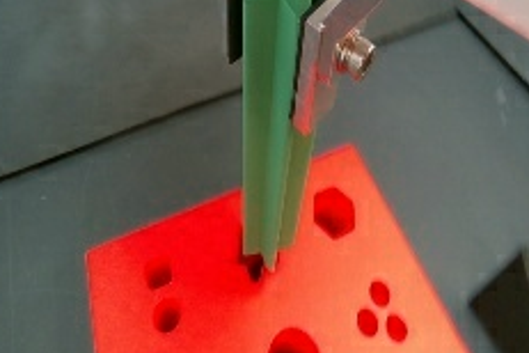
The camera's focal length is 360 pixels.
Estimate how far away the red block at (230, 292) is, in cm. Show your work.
True size: about 24.3 cm
Opposite edges: (90, 292), (433, 292)
Size in pixels = 433 - 90 = 343 px
Depth = focal length * true size / size in pixels = 360 * 24.3 / 343 = 25.5 cm
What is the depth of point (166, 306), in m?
0.248
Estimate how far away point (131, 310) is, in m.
0.240
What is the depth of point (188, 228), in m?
0.273
